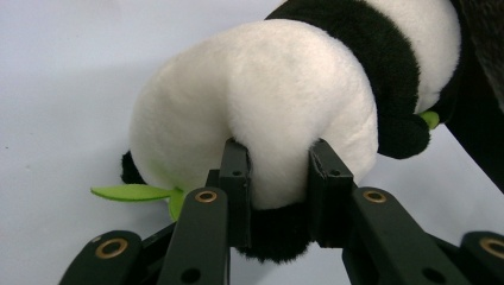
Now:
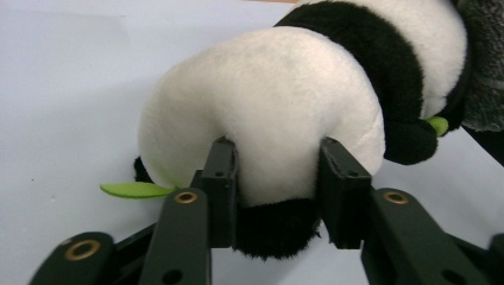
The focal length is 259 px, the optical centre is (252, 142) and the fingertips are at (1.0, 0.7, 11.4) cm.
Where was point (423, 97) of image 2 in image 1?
[418, 94]
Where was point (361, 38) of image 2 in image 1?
[360, 34]
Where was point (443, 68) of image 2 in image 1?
[439, 64]
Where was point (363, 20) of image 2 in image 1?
[361, 15]
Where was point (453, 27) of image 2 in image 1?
[448, 23]
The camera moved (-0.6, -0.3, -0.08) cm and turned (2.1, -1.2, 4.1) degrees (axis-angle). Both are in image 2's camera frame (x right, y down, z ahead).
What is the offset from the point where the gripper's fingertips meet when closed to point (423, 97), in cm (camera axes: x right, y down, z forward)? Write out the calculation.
Match in image 1: (418, 94)
Lens distortion: small
Without the rotation = (418, 94) rotated by (-2.1, 1.2, -4.1) degrees = (421, 91)
Shift in y = 91 - 97 = -6 px, too small to triangulate
Estimated depth ≈ 14.8 cm
Right of the camera = (x - centre x) × depth / focal length = (423 - 252) × 14.8 / 259 = 9.8 cm
Down from the camera = (y - centre y) × depth / focal length = (97 - 142) × 14.8 / 259 = -2.6 cm
Offset = (right, down, depth) - fingertips = (9.8, -2.6, 14.8) - (1.0, 0.7, 11.4) = (8.8, -3.3, 3.4) cm
Would the fingertips close on that exact spot? no
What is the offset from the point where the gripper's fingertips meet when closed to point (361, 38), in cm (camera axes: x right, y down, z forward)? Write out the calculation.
Match in image 1: (360, 34)
Lens distortion: small
Without the rotation = (360, 34) rotated by (-2.1, 1.2, -4.1) degrees = (357, 37)
Shift in x = 357 - 361 = -4 px, too small to triangulate
Estimated depth ≈ 14.3 cm
Right of the camera = (x - centre x) × depth / focal length = (361 - 252) × 14.3 / 259 = 6.0 cm
Down from the camera = (y - centre y) × depth / focal length = (38 - 142) × 14.3 / 259 = -5.7 cm
Offset = (right, down, depth) - fingertips = (6.0, -5.7, 14.3) - (1.0, 0.7, 11.4) = (5.0, -6.4, 2.9) cm
Would the fingertips close on that exact spot? no
